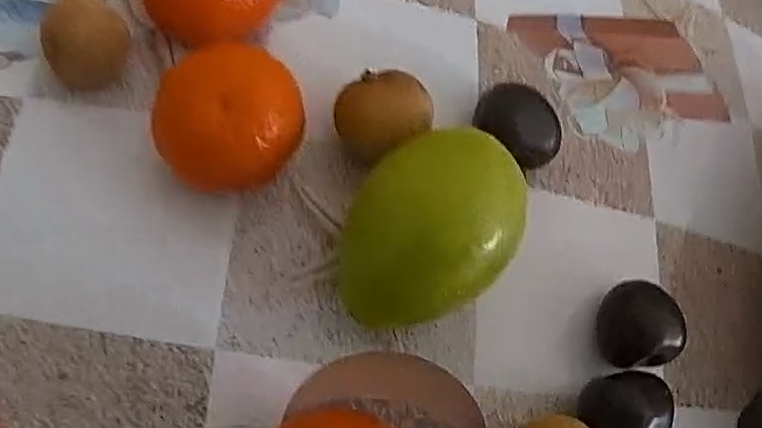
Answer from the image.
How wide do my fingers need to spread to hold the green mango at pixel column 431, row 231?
~0.037 meters.
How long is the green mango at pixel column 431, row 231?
~0.052 meters.
